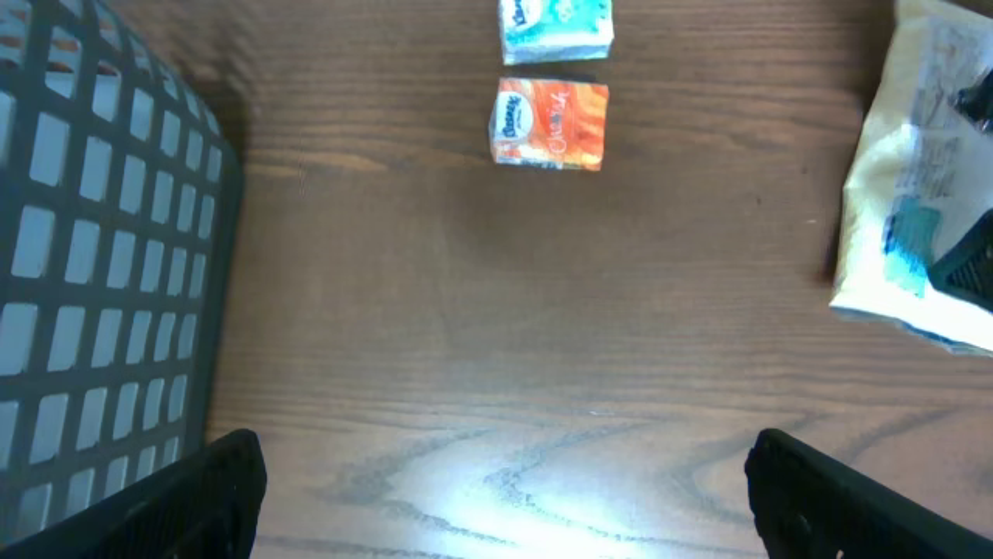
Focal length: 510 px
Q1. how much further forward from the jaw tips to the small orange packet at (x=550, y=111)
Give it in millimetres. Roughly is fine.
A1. Roughly 273 mm.

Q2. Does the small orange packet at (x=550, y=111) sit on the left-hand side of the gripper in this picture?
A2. Nope.

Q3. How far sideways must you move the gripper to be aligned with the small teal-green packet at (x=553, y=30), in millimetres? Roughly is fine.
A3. Right 35 mm.

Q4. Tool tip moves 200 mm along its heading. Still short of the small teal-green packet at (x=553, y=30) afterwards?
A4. Yep.

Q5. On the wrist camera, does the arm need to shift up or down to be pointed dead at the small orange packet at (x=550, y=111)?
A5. Up.

